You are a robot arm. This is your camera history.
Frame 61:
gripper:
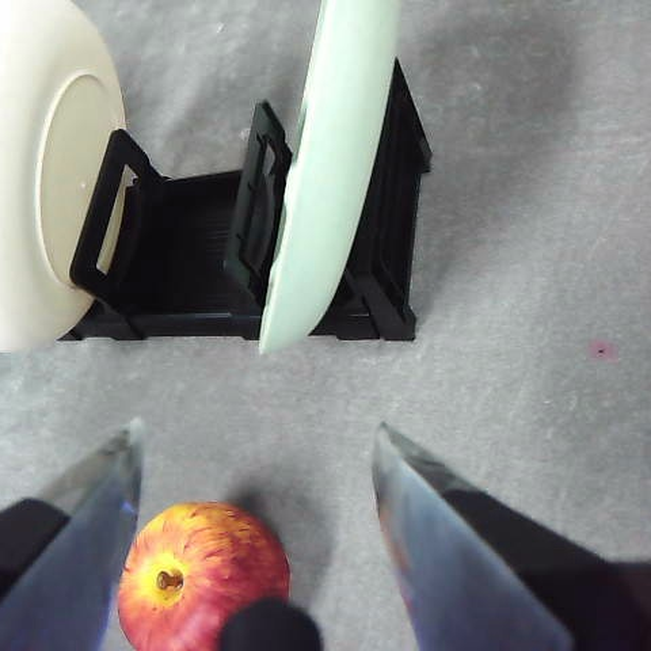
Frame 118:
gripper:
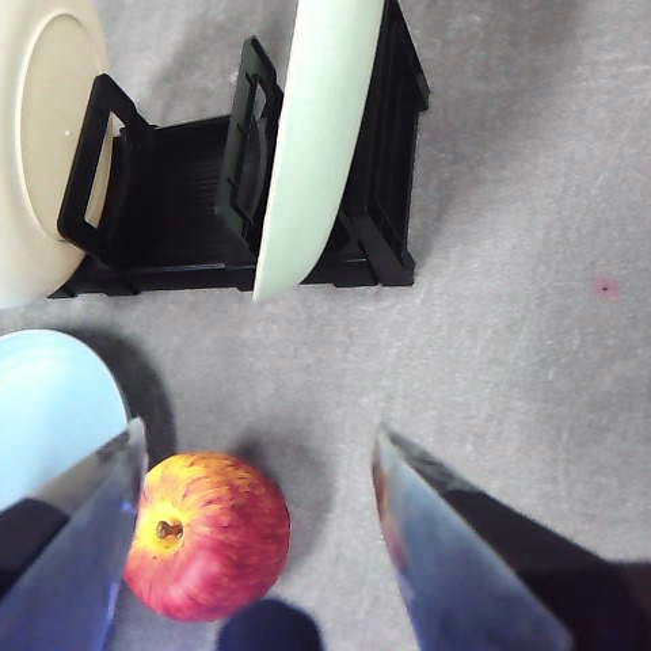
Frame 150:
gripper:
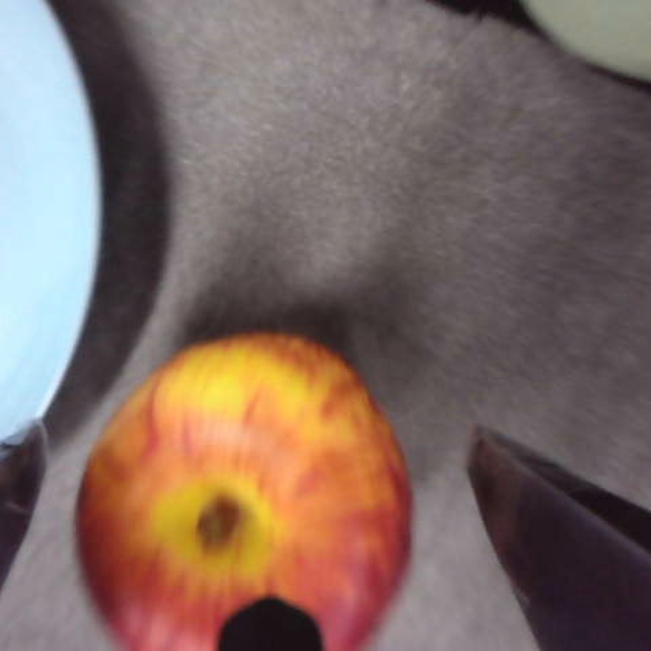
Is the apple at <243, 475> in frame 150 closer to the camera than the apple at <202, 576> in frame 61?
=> Yes.
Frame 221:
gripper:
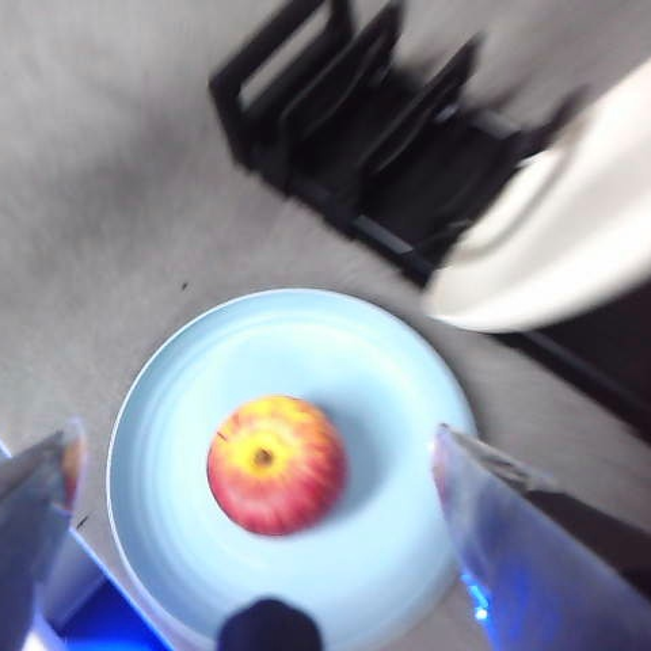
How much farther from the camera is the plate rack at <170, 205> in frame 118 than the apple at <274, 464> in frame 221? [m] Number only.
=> 0.119
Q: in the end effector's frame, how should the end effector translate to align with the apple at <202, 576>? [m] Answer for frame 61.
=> 0.023 to the left, 0.113 down
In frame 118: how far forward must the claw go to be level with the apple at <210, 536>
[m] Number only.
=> 0.082
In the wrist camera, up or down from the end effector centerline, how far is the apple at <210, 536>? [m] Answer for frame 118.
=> 0.095 down
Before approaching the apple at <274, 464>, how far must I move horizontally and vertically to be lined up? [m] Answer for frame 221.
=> 0.007 to the right, 0.087 down
